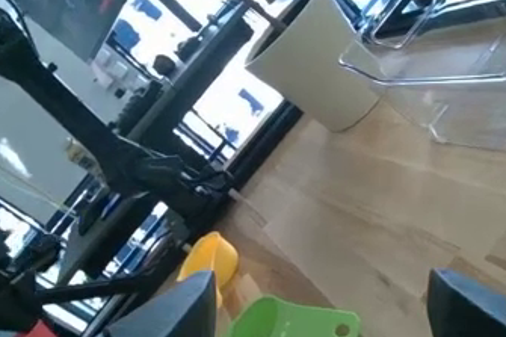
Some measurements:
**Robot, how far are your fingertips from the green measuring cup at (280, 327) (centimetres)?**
My estimate: 26.9 centimetres.

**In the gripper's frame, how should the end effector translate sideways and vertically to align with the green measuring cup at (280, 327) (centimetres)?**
The gripper should go 1.2 centimetres left and 15.9 centimetres down.

